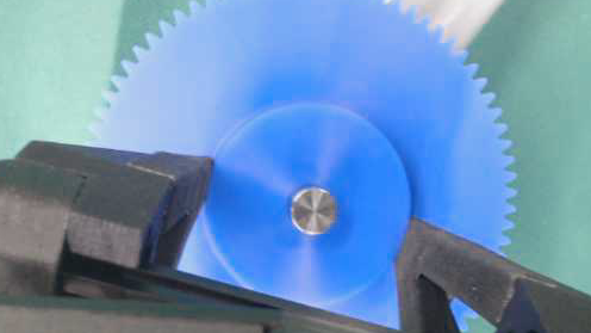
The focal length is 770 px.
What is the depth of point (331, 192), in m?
0.178
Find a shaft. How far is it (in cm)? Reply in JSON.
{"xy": [313, 210], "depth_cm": 17.8}
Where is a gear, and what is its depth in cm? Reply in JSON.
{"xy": [311, 75], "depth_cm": 17.7}
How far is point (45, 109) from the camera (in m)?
0.228
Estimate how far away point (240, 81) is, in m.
0.176
